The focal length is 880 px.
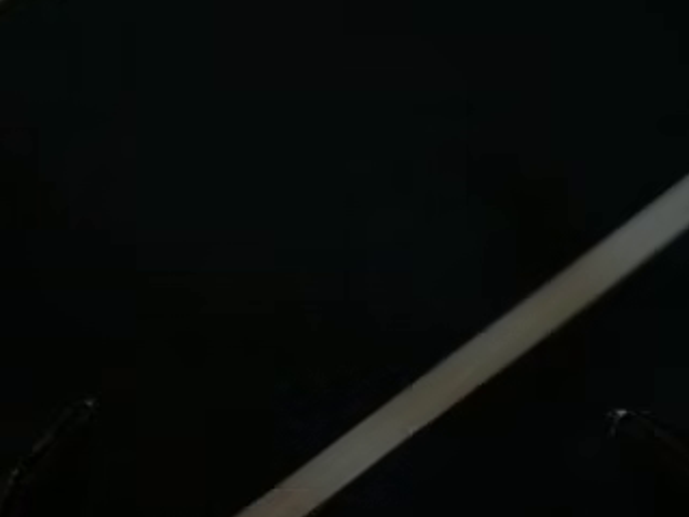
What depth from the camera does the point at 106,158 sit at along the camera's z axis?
530 mm

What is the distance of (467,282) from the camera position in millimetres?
492

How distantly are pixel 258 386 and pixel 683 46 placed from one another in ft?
1.056

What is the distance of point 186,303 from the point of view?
0.493 metres

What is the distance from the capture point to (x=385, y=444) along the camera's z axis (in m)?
0.460

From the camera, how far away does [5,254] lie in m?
0.508

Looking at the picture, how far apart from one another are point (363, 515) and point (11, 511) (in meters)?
0.391

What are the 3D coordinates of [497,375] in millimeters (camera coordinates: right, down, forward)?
(81, 63, 472)

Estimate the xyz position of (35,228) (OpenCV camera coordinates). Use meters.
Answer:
(-0.184, -0.018, 0.514)

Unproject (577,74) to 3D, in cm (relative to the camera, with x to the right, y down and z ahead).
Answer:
(13.7, -10.7, 54.1)

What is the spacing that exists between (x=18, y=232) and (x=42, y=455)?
0.461m

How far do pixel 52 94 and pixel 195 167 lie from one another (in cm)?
10.8

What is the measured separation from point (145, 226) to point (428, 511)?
0.748 feet

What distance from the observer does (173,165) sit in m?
0.526

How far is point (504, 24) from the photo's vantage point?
1.824 ft

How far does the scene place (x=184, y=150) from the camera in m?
0.530

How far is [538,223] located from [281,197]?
14.6 cm

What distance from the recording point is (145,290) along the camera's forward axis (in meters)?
0.497
